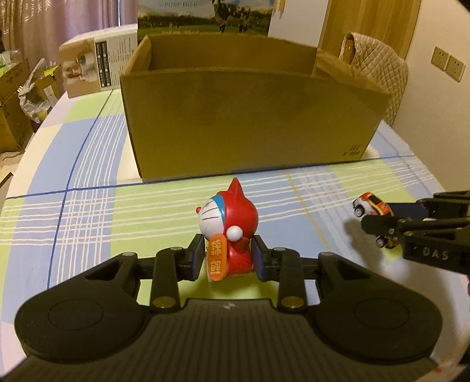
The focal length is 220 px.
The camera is 0.193 m above the table.
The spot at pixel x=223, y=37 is 0.120 m above the table.
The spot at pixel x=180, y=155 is 0.035 m above the table.
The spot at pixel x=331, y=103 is 0.102 m above the table.
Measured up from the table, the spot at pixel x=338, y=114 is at 0.087 m.
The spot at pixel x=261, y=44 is 0.112 m above the table.
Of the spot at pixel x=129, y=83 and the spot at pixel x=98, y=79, the spot at pixel x=129, y=83 is higher.
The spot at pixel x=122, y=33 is 0.127 m above the table.
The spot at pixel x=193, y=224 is 0.000 m above the table.
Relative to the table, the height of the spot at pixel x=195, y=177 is 0.000 m.
